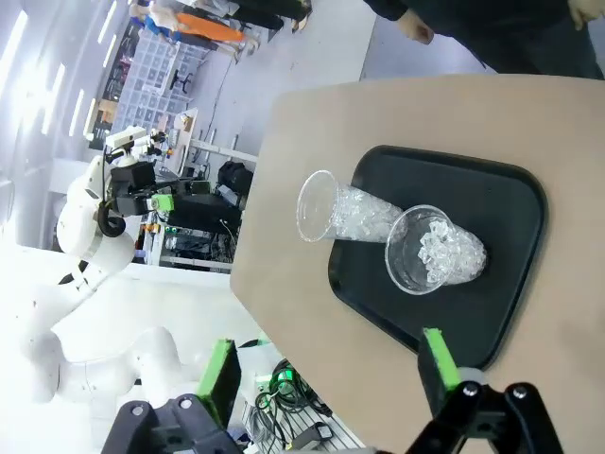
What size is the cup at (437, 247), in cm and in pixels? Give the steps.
Real size: about 8.7 cm
Opposite edges: (405, 291), (455, 224)
Size in the image = sqrt((455 - 405)^2 + (291 - 224)^2) = 84 px
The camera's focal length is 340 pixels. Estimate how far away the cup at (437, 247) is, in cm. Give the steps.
Distance = focal length * real size / size in the image = 340 * 8.7 / 84 = 35.2 cm
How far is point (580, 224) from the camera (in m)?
0.275
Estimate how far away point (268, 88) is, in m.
3.034
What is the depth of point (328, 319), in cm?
60.4
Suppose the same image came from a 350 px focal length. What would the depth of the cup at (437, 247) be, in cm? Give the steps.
Distance = focal length * real size / size in the image = 350 * 8.7 / 84 = 36.2 cm
